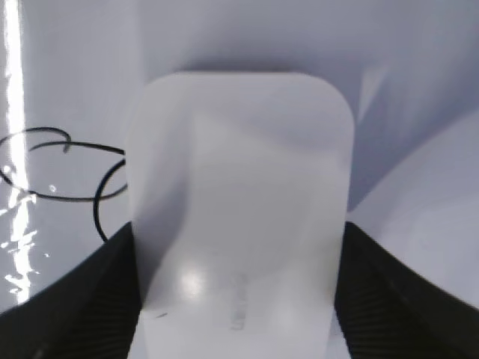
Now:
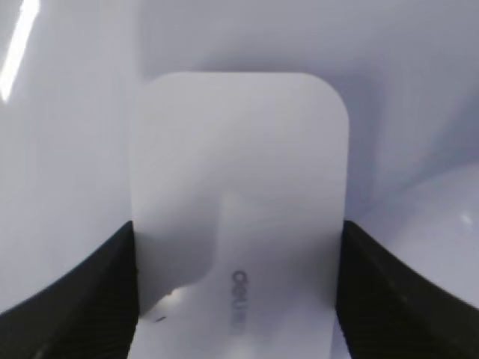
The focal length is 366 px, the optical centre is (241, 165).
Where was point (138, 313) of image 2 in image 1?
on the gripper
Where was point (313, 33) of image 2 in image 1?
out of view
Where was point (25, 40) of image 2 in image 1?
out of view
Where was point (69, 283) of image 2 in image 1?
on the gripper
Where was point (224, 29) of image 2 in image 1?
out of view
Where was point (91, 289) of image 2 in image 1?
on the gripper
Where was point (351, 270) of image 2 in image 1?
on the gripper
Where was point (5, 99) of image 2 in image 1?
out of view
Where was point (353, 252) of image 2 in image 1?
on the gripper
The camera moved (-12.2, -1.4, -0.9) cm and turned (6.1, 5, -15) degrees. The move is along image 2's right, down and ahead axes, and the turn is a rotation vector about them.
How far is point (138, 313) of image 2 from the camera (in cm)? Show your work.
In image 1: it moves with the camera, so can't triangulate
Depth ≈ 10.8 cm
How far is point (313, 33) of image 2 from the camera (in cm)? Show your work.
In image 1: out of view, so can't triangulate
Depth ≈ 12.0 cm
